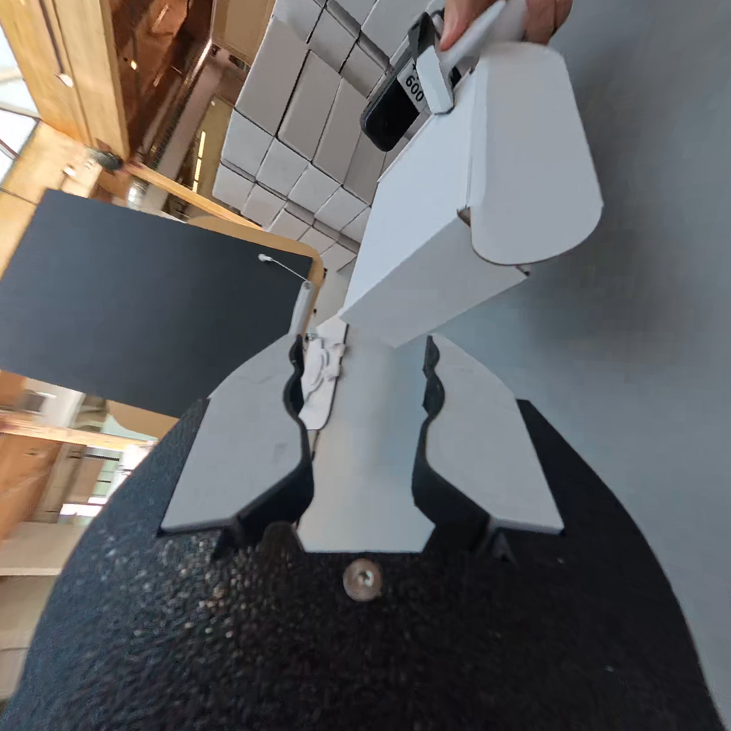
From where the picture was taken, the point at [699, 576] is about 14.2 centimeters away.
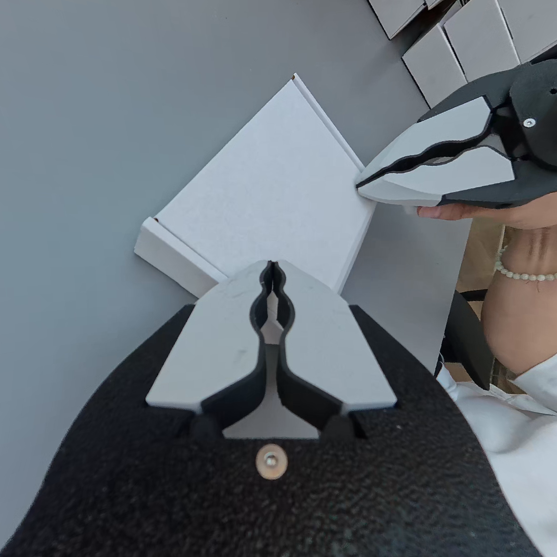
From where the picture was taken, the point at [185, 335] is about 8.0 centimeters away.
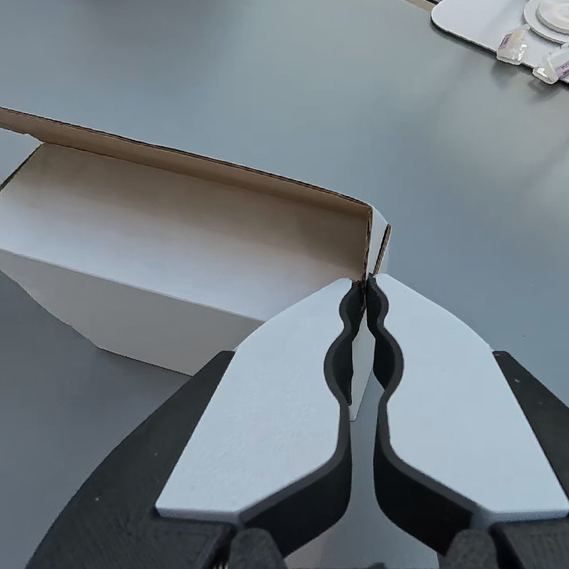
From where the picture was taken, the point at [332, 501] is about 7.1 centimeters away.
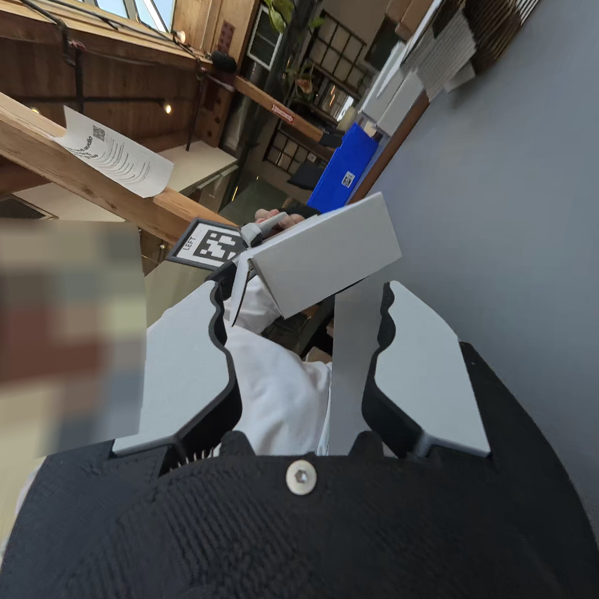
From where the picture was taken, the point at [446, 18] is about 39.2 centimeters away.
